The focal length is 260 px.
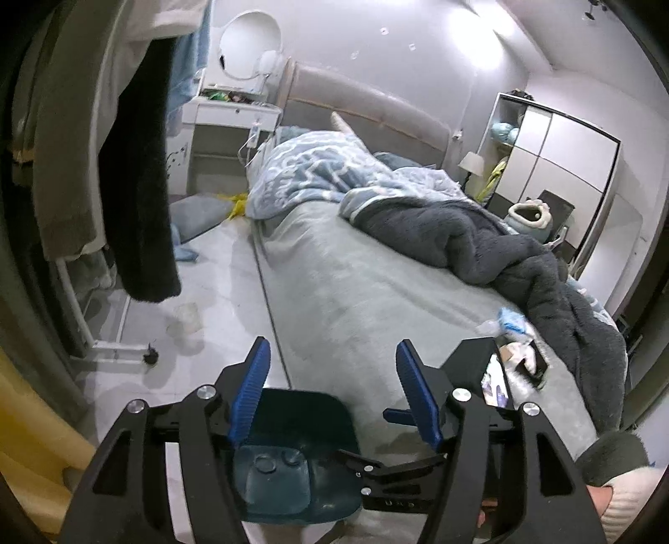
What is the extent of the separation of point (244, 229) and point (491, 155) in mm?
2754

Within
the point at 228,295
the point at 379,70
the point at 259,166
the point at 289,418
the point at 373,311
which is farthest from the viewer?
the point at 379,70

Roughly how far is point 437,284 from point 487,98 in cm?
279.0

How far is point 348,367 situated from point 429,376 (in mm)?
313

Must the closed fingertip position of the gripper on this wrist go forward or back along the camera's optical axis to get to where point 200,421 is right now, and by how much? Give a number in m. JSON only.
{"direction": "back", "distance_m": 0.068}

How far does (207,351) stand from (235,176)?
1341 millimetres

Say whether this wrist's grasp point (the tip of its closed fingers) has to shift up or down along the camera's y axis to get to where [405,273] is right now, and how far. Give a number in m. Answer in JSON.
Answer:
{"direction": "up", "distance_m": 0.042}

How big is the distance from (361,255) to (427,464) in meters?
0.41

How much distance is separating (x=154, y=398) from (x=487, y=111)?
132.95 inches

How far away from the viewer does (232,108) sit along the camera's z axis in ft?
3.74

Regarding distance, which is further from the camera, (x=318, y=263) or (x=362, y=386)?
(x=318, y=263)

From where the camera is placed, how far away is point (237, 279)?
1.01 m

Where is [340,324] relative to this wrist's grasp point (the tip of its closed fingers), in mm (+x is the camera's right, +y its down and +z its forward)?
(14, 45, 301)

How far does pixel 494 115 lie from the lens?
6.583ft

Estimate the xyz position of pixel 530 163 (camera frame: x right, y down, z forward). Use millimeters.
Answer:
(1933, -1109, 1763)

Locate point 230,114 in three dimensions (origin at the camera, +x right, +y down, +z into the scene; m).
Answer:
(-0.576, -0.920, 1.154)

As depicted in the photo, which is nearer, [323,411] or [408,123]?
[323,411]

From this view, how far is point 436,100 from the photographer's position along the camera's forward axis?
1.78m

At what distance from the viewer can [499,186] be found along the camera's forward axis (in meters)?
2.16

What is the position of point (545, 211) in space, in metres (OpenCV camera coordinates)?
(1.678, -0.512, 1.448)

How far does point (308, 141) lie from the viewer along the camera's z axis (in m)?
1.02

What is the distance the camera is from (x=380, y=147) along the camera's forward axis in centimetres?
173.7

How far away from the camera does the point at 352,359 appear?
15.11 inches

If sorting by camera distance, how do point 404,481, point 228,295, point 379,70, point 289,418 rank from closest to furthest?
point 404,481, point 289,418, point 228,295, point 379,70

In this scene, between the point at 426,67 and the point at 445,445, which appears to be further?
the point at 426,67

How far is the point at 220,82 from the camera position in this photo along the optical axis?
1.19 m

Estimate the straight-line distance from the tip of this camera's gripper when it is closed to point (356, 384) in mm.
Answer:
268
